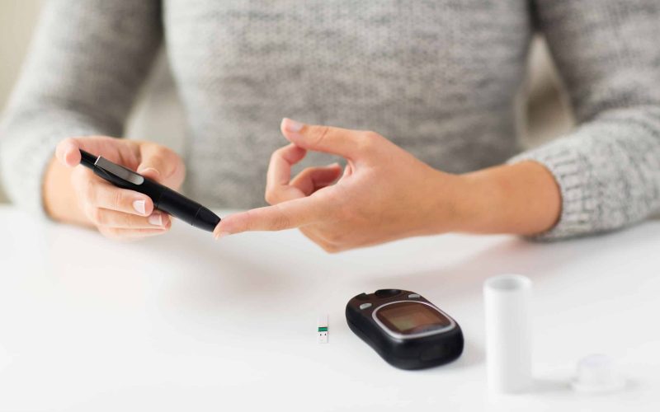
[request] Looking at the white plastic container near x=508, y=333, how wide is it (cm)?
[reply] 2.7 cm
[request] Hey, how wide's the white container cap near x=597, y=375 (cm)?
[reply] 3.1 cm
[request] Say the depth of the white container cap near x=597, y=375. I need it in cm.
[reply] 61.3 cm
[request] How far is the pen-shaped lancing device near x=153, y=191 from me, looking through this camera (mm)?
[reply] 732 mm
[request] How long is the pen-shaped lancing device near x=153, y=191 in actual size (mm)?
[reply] 115 mm
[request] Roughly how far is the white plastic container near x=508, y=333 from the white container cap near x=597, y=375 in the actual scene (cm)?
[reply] 6.8 cm
